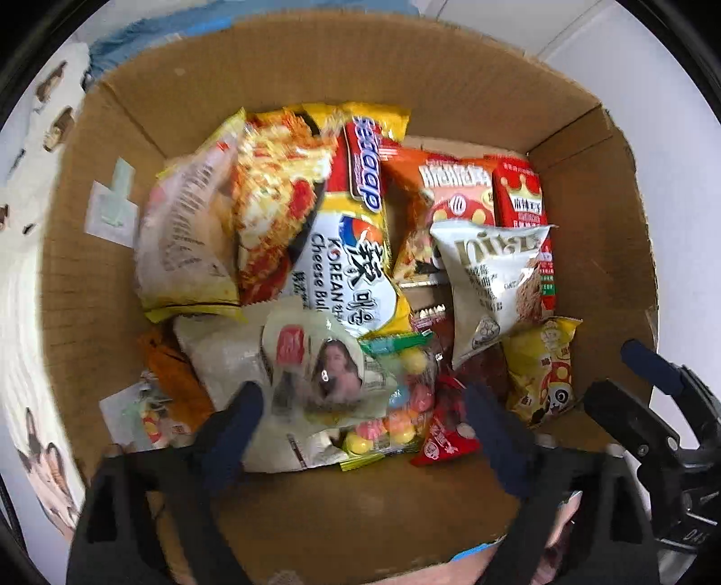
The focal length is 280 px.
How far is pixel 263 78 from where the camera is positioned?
0.104 metres

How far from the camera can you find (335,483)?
0.147 meters

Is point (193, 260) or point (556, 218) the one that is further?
point (556, 218)

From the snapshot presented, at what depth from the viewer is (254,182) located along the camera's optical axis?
0.422ft

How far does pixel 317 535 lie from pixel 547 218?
289 millimetres

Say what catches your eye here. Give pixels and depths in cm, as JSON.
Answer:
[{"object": "cardboard box", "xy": [316, 77], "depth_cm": 11.2}, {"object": "portrait", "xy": [316, 378], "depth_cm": 11.7}]

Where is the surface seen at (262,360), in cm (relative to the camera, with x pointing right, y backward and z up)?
(-4.7, -12.0, -2.5)

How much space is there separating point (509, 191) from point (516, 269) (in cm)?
9.6

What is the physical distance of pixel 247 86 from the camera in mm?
107

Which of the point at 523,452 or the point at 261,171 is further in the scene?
the point at 261,171

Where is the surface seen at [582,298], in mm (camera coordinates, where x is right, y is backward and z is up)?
(182, -178, 6)

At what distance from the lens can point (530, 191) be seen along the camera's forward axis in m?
0.191

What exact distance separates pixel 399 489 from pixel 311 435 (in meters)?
0.063

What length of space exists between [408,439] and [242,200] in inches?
6.98

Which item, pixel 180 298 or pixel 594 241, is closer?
pixel 180 298

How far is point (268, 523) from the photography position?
0.352 ft

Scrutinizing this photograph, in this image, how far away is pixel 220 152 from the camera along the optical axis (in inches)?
4.49

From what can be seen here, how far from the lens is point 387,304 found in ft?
0.512
